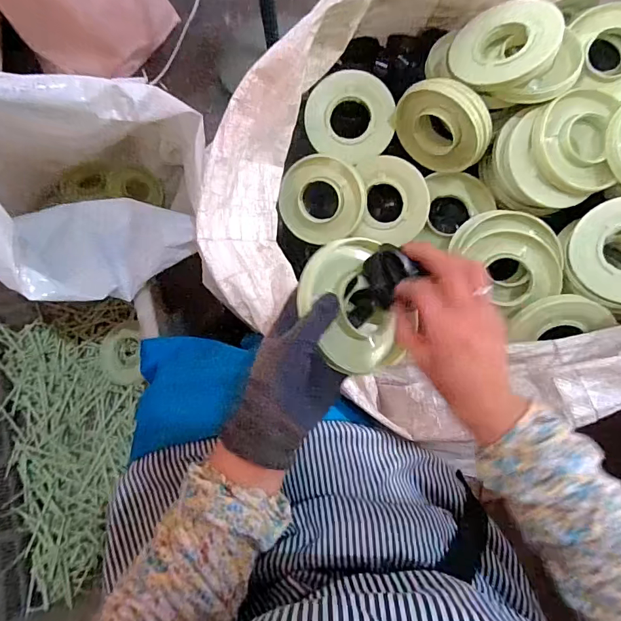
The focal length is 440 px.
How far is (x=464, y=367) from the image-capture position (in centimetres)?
34.1

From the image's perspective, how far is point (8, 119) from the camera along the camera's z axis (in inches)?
31.24

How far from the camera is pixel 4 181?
2.772ft

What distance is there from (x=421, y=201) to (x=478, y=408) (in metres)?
0.339

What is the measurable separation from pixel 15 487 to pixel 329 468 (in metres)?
0.707

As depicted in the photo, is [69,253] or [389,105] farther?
[69,253]

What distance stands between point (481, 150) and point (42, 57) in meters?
1.156

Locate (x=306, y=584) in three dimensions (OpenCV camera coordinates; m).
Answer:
(-0.004, 0.241, 0.414)

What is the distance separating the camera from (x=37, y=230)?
0.693 meters

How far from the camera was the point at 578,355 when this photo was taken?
0.507 m

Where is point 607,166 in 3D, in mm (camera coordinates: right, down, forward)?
(371, -182, 530)

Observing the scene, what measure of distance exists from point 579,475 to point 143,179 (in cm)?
100.6

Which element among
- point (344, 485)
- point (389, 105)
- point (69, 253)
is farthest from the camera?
point (69, 253)

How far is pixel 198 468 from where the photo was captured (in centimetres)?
36.1

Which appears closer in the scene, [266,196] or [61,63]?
[266,196]

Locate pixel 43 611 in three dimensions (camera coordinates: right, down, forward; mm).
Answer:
(-464, 517, 813)

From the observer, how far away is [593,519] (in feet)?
1.071

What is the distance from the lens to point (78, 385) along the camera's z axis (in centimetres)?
93.1

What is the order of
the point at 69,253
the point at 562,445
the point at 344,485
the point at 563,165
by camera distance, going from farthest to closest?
the point at 69,253 → the point at 563,165 → the point at 344,485 → the point at 562,445

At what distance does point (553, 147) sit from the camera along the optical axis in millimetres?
538

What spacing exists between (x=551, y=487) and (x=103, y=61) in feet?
4.271

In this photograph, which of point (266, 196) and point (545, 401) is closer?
point (545, 401)

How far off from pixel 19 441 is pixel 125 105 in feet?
2.274
